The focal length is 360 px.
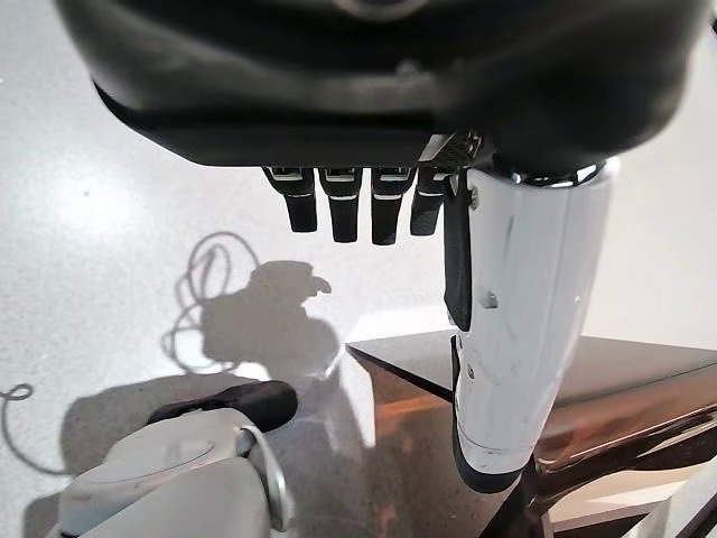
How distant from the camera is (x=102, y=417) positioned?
0.430 meters

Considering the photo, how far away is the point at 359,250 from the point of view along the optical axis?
587 mm

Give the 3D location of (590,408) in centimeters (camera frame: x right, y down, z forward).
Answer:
(13.9, 8.9, 22.3)

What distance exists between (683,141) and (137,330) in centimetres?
131.3

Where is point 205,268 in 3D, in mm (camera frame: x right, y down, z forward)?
(-227, 6, 508)

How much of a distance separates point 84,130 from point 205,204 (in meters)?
0.193

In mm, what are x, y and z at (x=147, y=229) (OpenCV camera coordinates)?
(-303, -48, 499)

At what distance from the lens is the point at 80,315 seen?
45.1 cm

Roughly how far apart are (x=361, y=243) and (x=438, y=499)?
0.394 metres

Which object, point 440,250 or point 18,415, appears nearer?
point 18,415

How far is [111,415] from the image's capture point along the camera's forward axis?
43.3 centimetres

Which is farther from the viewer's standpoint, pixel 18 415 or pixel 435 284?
pixel 435 284

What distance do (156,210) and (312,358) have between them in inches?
11.94

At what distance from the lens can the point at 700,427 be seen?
0.842ft

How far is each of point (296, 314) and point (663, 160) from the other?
0.997 m

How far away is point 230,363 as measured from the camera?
48.5 cm

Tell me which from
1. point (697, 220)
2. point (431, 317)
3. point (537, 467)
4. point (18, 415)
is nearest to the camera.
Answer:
point (537, 467)

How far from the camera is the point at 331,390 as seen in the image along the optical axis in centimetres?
51.5

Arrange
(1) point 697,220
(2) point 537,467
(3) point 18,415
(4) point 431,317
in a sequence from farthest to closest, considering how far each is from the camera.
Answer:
(1) point 697,220 > (4) point 431,317 > (3) point 18,415 > (2) point 537,467

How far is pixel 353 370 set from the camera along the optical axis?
532mm

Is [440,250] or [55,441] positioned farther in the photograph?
[440,250]

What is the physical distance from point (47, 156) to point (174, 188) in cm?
16.2

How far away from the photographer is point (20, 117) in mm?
492
